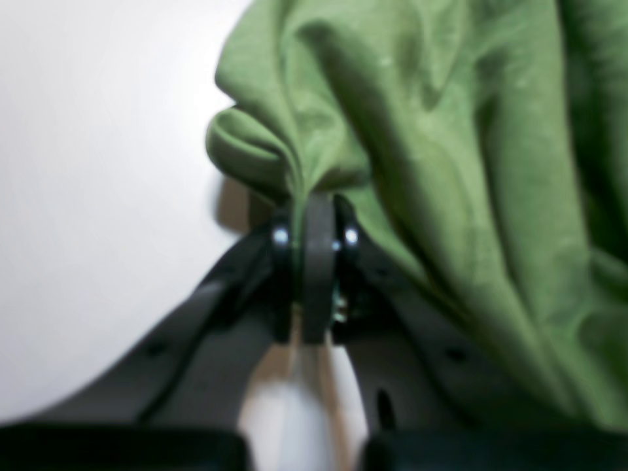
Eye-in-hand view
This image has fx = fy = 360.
[request] I want to know how far pixel column 3, row 95 is from the camera. Measure in centimeters.
[reply] 14 cm.
[request] I want to know how far pixel column 165, row 253 is from the camera. Measure in centimeters.
[reply] 14 cm.
[request] I want to know how far pixel column 71, row 328 is from the camera. Measure in centimeters.
[reply] 14 cm.
[request] I want to know how far pixel column 5, row 112 is from the camera. Measure in centimeters.
[reply] 14 cm.
[request] I want to know how far pixel column 41, row 222 is from the camera. Measure in centimeters.
[reply] 14 cm.
[request] I want to know how far pixel column 25, row 263 is from the camera. Measure in centimeters.
[reply] 14 cm.
